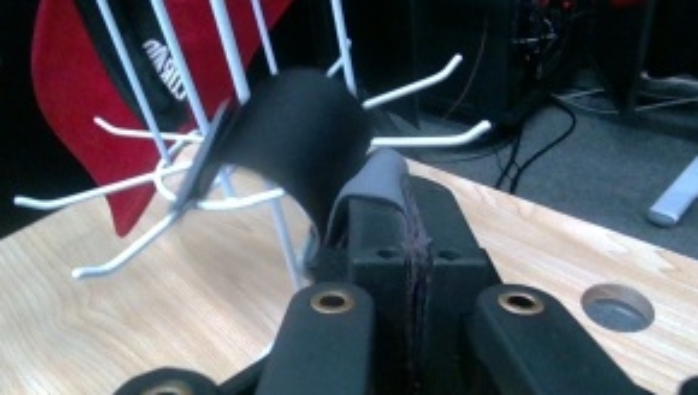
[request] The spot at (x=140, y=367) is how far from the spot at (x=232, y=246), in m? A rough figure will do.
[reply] 0.15 metres
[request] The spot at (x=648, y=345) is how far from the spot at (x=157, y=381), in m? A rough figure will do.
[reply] 0.39 metres
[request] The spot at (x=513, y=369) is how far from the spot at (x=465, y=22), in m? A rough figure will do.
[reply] 1.72 metres
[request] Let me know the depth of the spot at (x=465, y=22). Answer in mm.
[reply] 1642 millimetres
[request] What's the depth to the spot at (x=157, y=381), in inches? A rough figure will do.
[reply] 2 inches
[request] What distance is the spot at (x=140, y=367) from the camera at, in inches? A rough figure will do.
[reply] 16 inches
